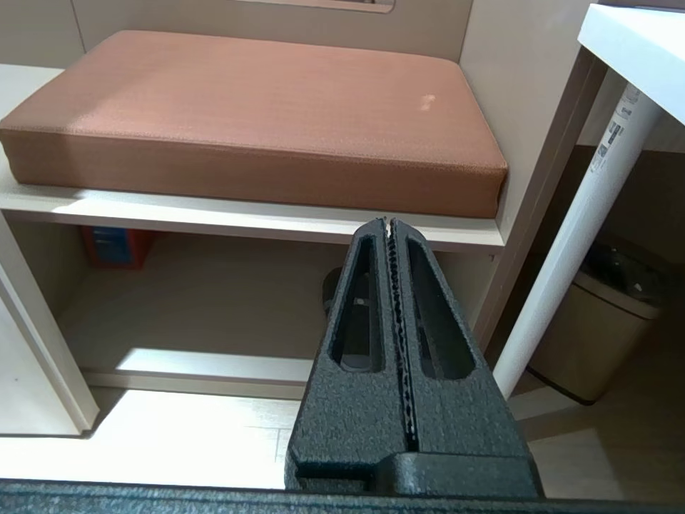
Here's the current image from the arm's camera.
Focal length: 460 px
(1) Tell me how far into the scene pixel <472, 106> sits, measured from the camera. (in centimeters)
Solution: Roughly 74.4 centimetres
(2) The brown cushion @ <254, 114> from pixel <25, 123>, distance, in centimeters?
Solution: Roughly 29.5 centimetres
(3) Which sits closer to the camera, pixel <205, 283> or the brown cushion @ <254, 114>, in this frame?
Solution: The brown cushion @ <254, 114>
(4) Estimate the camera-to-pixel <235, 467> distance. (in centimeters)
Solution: Roughly 78.3 centimetres
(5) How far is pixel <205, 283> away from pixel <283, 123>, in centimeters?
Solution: Roughly 48.2 centimetres
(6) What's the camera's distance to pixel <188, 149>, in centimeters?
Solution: Roughly 60.0 centimetres
